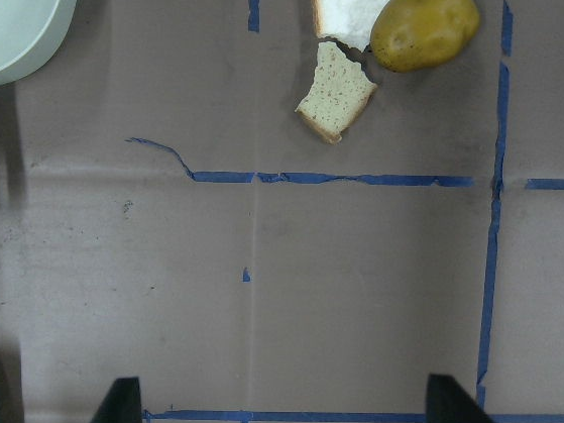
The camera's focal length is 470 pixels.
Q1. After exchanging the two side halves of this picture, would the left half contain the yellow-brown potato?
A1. Yes.

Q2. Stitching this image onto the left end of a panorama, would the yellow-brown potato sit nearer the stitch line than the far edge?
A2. Yes.

